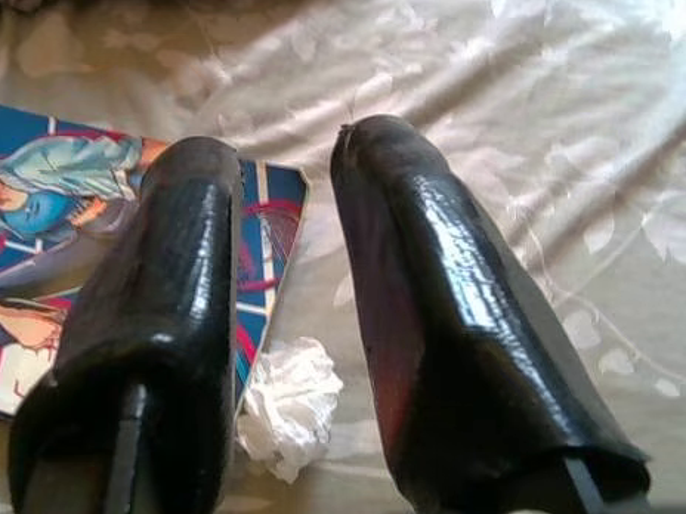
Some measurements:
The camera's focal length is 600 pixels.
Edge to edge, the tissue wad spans 0.039 metres.
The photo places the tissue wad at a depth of 0.250 metres.
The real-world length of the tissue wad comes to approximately 0.060 metres.
